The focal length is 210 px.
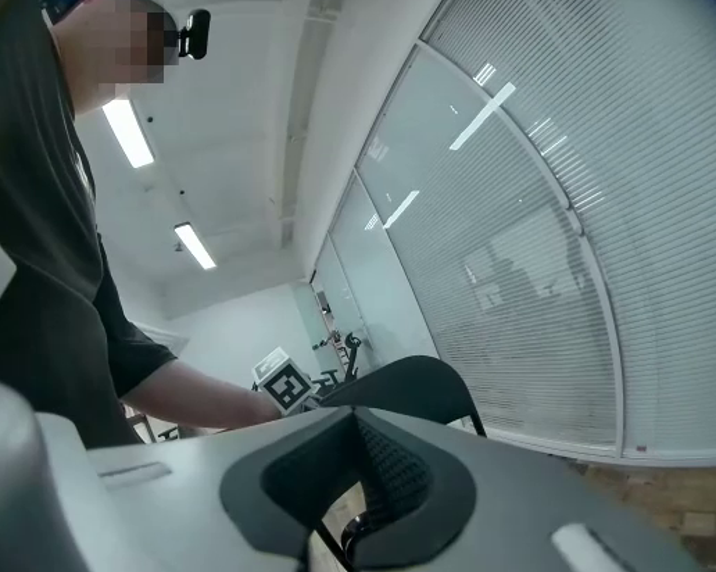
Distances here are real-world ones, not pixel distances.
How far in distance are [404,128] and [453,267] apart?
3.150 feet

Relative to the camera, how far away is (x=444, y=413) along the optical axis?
43.8cm

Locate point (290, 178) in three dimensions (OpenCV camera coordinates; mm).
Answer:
(-995, -1616, 2919)

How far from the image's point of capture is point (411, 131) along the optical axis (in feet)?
3.834

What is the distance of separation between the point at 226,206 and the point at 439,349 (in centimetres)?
342.2

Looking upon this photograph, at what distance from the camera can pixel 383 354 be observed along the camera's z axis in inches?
92.99

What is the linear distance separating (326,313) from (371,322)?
1765 mm

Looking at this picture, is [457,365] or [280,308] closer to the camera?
[457,365]

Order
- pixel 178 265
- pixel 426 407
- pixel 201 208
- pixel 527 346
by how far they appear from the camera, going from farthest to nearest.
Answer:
1. pixel 178 265
2. pixel 201 208
3. pixel 527 346
4. pixel 426 407

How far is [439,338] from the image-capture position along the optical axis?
4.859ft

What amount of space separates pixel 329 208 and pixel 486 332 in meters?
2.116

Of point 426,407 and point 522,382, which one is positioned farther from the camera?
point 522,382

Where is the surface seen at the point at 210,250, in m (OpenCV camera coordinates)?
(-2.759, -0.711, 3.478)

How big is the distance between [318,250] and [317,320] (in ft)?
5.417

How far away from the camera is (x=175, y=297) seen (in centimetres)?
345.4

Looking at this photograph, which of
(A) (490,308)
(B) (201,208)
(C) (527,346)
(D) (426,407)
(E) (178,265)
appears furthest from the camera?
(E) (178,265)

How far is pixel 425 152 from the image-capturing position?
1.139 metres

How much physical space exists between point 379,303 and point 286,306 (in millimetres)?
2680

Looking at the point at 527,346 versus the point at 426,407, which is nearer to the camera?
the point at 426,407

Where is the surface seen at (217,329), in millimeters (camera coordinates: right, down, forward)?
(-2756, 805, 3597)

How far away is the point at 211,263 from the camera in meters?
2.973

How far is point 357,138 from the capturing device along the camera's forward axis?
5.320 feet

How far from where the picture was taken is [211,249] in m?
3.486
